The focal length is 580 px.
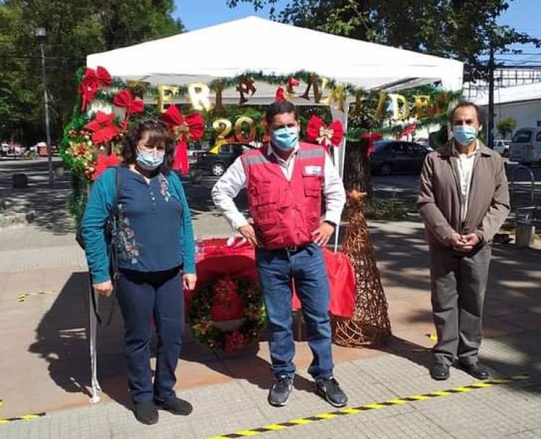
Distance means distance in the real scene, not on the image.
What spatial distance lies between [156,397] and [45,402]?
0.82 m

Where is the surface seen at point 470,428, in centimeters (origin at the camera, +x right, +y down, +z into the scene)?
(115, 120, 334)

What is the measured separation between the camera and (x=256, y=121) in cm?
510

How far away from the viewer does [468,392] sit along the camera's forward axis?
150 inches

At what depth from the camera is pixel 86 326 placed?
5410mm

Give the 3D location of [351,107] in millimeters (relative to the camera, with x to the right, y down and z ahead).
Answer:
(822, -1129, 5883)

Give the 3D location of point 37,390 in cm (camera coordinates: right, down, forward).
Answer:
(-162, 119, 405)

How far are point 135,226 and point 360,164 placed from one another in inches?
380

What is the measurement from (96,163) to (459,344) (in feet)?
9.40

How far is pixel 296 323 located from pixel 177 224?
2.08 meters

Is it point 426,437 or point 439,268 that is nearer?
point 426,437

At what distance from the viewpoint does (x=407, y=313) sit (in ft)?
18.4

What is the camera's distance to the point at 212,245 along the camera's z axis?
5.29m

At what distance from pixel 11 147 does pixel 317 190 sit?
6808 cm

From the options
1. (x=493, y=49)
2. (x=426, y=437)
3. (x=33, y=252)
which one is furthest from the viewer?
(x=493, y=49)

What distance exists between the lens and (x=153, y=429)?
11.2 ft

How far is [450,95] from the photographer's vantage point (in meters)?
5.31

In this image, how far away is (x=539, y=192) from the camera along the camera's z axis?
16953 mm

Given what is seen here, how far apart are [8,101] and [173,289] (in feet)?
159

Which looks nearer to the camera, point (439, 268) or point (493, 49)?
point (439, 268)

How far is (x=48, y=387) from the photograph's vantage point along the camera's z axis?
410cm

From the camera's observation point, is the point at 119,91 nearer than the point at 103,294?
No

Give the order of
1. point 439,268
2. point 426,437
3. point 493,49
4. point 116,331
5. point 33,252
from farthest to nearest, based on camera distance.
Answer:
point 493,49
point 33,252
point 116,331
point 439,268
point 426,437
